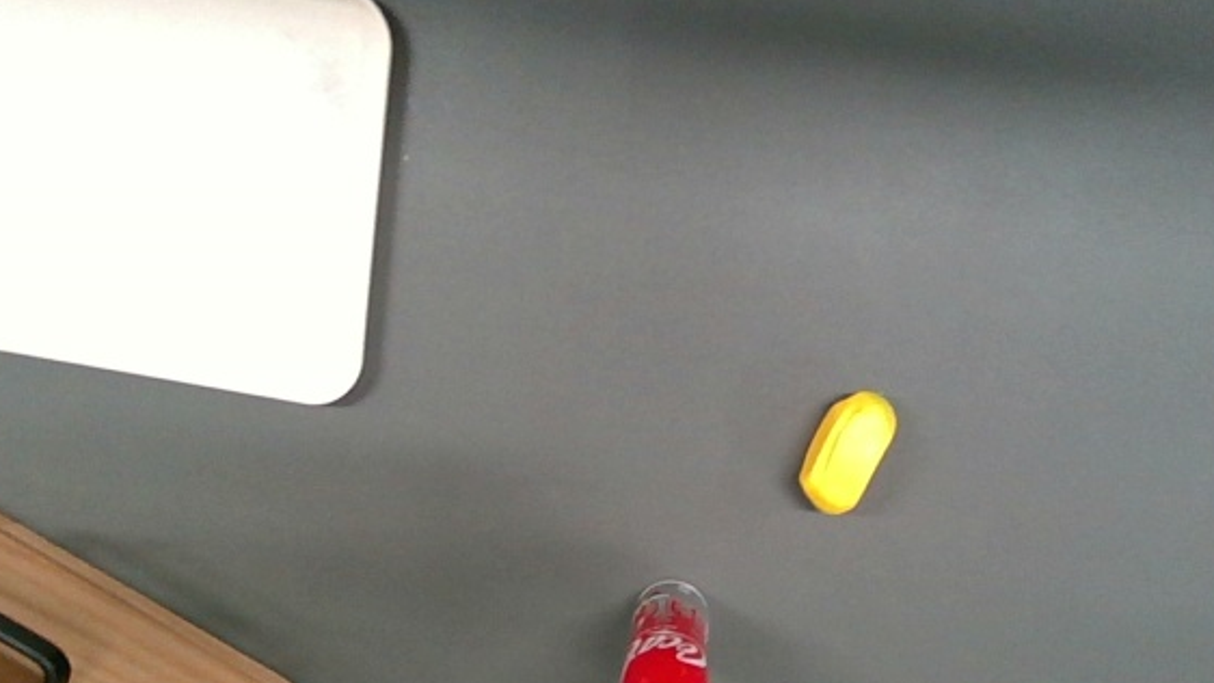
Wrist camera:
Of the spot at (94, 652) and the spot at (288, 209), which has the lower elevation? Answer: The spot at (288, 209).
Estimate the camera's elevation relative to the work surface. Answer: 0.560 m.
